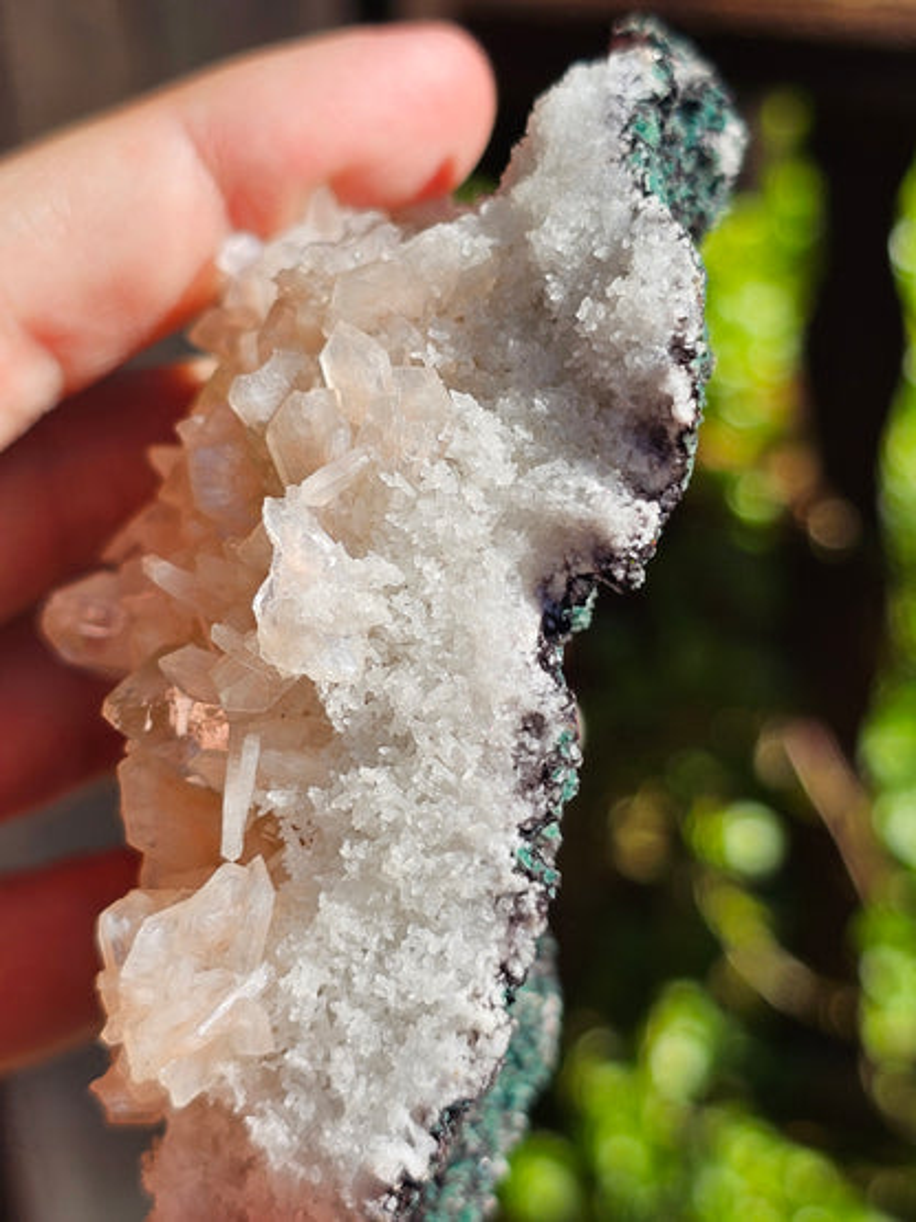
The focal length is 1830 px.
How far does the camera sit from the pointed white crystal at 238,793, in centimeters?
Its depth is about 18.0cm.
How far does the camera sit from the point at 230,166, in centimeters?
Its depth is about 25.3cm.
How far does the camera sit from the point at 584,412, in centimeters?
Its depth is about 17.8cm.
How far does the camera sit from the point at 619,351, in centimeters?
Its depth is about 17.5cm.
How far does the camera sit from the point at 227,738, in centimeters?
Its depth is about 18.4cm.
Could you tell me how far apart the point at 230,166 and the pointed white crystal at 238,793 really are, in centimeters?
My estimate is 10.9cm.
